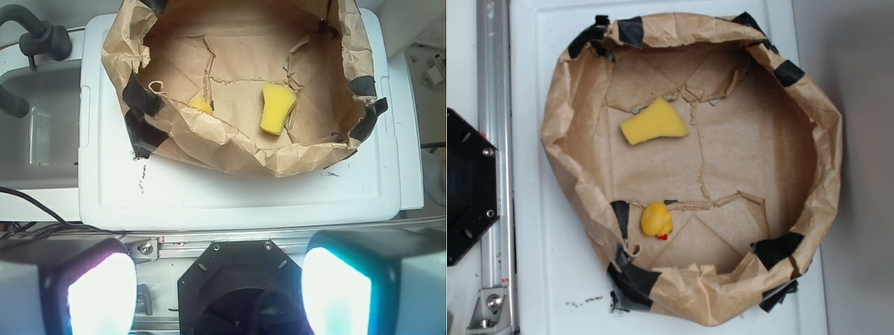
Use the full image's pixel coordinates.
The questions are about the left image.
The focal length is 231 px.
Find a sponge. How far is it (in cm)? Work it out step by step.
Position in the image: (277, 109)
Endpoints: (276, 135), (280, 84)
Size in the image = √((280 − 276)² + (135 − 84)²) = 51 px
True size ≈ 5.9 cm
Distance = focal length × true size ÷ size in the image = 231 × 5.9 ÷ 51 = 26.7 cm
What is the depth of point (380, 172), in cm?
28.7
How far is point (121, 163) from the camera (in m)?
0.298
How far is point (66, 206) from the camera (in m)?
0.300
